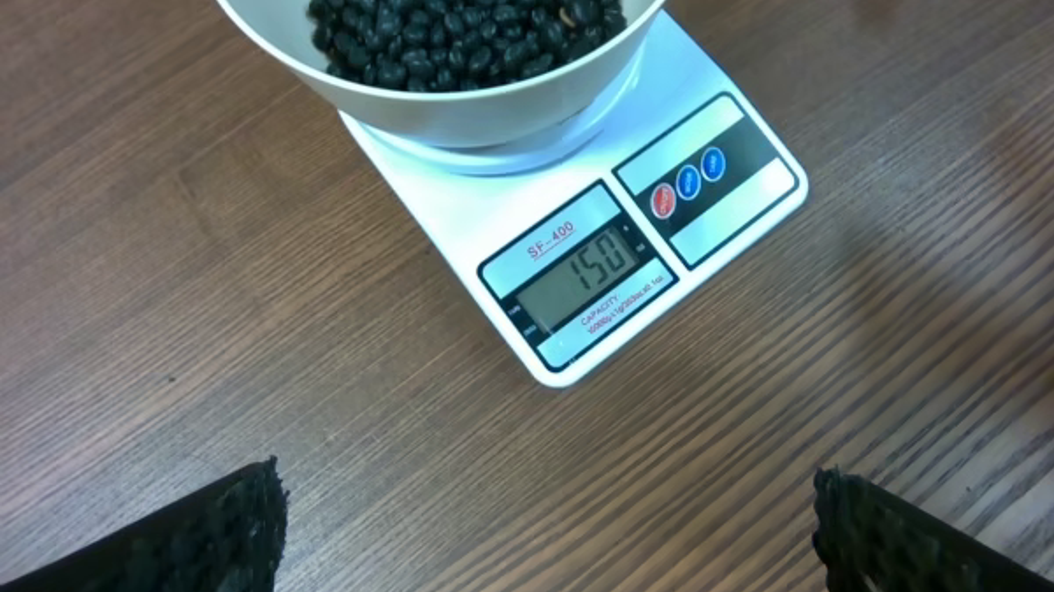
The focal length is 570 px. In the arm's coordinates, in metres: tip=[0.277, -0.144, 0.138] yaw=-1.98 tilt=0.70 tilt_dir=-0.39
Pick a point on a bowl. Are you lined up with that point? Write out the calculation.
Bowl: at (457, 111)
Spot straight below the gripper: (565, 464)
Offset right in the picture ~ -0.033 m
Offset up in the picture ~ 0.107 m
Picture right, in the arm's axes = (cos(yaw), sin(yaw)) = (cos(-1.98), sin(-1.98)) = (-0.398, -0.917)
Picture up, in the arm's axes = (-sin(yaw), cos(yaw)) = (0.917, -0.398)
Move = offset right * picture right + offset up * picture up = -0.033 * (-0.398, -0.917) + 0.107 * (0.917, -0.398) = (0.111, -0.012) m
Goal = tip + move = (0.277, -0.144) + (0.111, -0.012) = (0.388, -0.156) m
Length of the move = sqrt(0.111**2 + (-0.012)**2) = 0.112 m
Lined up (within 0.02 m)? 0.112 >= 0.02, so no
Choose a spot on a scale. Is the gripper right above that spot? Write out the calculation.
Scale: at (527, 208)
Spot straight below the gripper: (565, 464)
Offset right in the picture ~ -0.016 m
Offset up in the picture ~ 0.105 m
Picture right, in the arm's axes = (cos(yaw), sin(yaw)) = (cos(-1.98), sin(-1.98)) = (-0.398, -0.917)
Picture up, in the arm's axes = (-sin(yaw), cos(yaw)) = (0.917, -0.398)
Move = offset right * picture right + offset up * picture up = -0.016 * (-0.398, -0.917) + 0.105 * (0.917, -0.398) = (0.103, -0.027) m
Goal = tip + move = (0.277, -0.144) + (0.103, -0.027) = (0.380, -0.171) m
Length of the move = sqrt(0.103**2 + (-0.027)**2) = 0.106 m
Lined up (within 0.02 m)? 0.106 >= 0.02, so no
